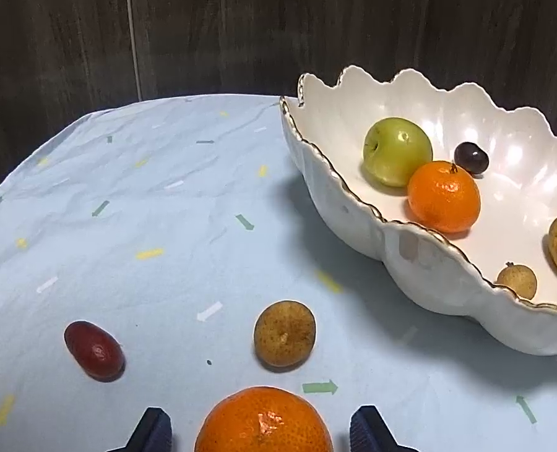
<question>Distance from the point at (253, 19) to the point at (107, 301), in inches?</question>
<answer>about 16.7 in</answer>
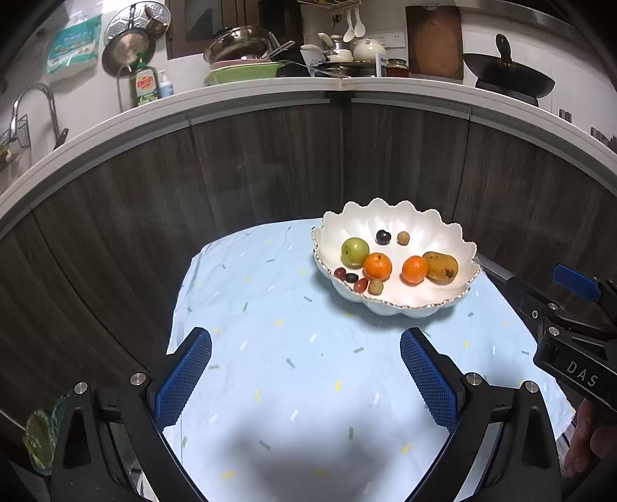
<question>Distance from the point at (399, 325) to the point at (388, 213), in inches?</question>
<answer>about 9.6 in</answer>
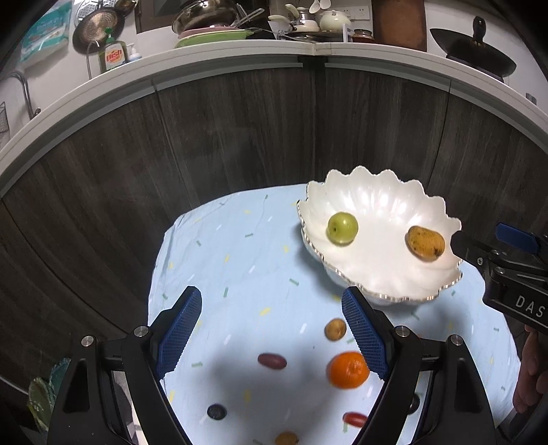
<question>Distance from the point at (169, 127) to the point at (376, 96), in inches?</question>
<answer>about 19.0 in</answer>
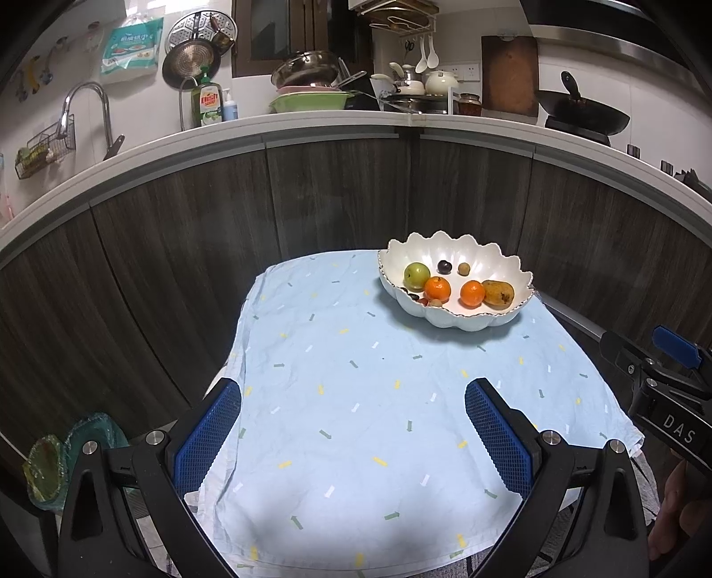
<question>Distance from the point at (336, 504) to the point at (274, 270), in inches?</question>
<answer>about 18.6 in</answer>
